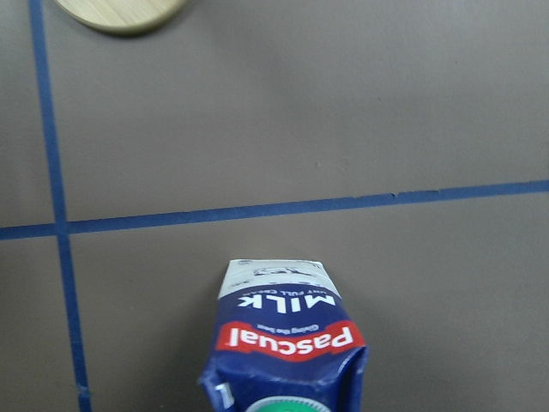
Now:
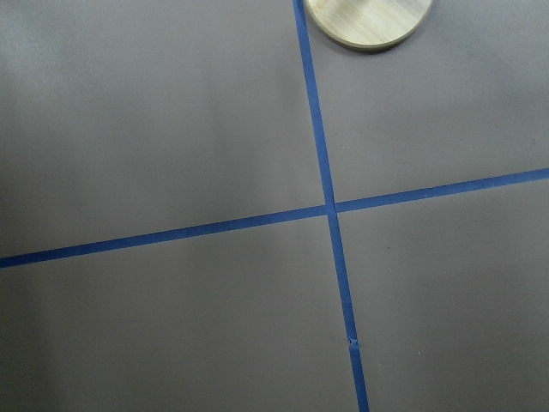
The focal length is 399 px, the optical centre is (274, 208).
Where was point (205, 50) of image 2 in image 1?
out of view
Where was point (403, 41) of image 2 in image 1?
[163, 25]
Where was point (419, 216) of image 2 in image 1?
[171, 245]
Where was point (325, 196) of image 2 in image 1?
[55, 212]
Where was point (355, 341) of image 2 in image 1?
[85, 388]
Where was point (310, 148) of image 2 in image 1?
[38, 152]
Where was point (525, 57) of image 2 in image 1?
[313, 59]
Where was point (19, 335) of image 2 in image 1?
out of view
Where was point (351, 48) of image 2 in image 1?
[93, 28]
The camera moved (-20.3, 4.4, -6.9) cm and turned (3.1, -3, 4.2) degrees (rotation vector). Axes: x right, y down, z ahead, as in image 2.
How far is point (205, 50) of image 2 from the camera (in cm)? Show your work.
Match in image 1: out of view, so can't triangulate
Estimated depth ~ 38.9 cm
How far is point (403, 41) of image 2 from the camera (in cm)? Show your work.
Match in image 1: (163, 25)
Lens distortion: small
Corrected for the turn = (163, 25) rotated by (-3.1, 3, -4.2) degrees = (176, 60)
Parallax in x = 176 - 403 = -227 px
Pixels from centre = 176 - 274 = -98 px
Depth = (focal length * move right - pixels from centre * move ahead) / parallax = (399 * (-20.3) - (-98) * (-6.9)) / (-227) = (-8099.7 - 676.2) / (-227) = -8775.9 / (-227) = 38.7 cm
